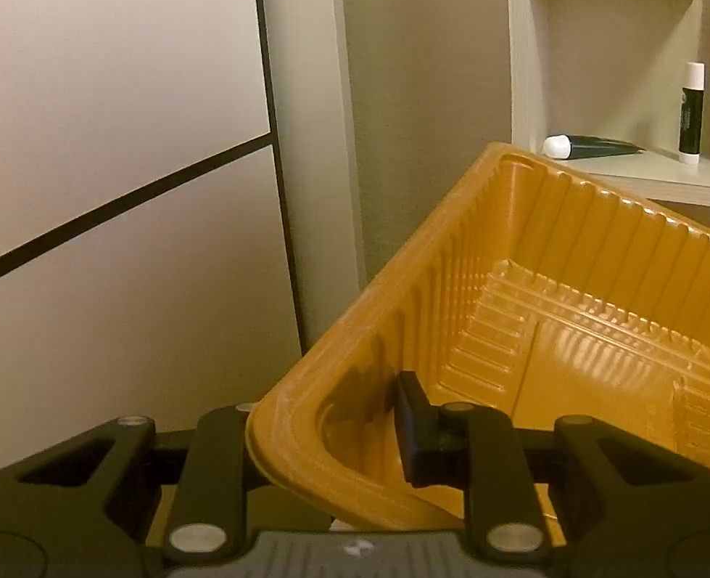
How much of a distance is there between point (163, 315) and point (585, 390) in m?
0.278

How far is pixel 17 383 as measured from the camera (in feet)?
0.879

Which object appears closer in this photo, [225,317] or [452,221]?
[452,221]

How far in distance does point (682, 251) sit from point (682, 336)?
5.4 cm

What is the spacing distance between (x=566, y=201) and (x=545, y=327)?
79 millimetres

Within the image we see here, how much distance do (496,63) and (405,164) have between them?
0.120 m

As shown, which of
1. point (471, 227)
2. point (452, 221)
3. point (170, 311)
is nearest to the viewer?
point (452, 221)

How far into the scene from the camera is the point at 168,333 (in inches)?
14.74

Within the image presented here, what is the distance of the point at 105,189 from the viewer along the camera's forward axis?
0.306m

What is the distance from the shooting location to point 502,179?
0.962 ft

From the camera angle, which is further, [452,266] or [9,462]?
[9,462]

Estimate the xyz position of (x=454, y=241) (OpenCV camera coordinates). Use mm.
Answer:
(38, -18, 205)

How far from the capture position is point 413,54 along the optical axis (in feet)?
1.354

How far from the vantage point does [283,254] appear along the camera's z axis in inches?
18.90

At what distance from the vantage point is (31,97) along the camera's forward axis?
0.801 ft

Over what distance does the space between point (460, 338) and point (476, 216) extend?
0.190ft

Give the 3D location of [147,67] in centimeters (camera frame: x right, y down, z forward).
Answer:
(-13.5, -14.2, 31.1)

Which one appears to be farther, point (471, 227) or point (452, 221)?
point (471, 227)

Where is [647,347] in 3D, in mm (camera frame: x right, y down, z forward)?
(169, 36, 280)

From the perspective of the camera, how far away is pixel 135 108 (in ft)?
1.021

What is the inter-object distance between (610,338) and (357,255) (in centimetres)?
25.1

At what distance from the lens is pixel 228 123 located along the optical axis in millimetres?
390

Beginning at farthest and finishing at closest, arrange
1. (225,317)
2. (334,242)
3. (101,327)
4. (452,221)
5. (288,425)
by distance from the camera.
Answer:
(334,242) > (225,317) > (101,327) > (452,221) > (288,425)
